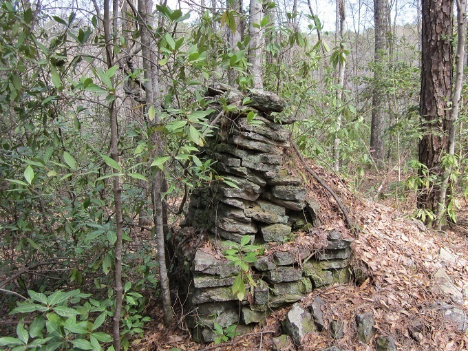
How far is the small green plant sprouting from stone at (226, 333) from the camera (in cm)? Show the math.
Edges: (213, 331), (236, 331)
True span ≈ 23.0 cm
Span in pixels = 236 - 213 = 23 px
Focal length ≈ 340 px
Depth = focal length · true span / span in pixels = 340 · 23.0 / 23 = 340.0 cm
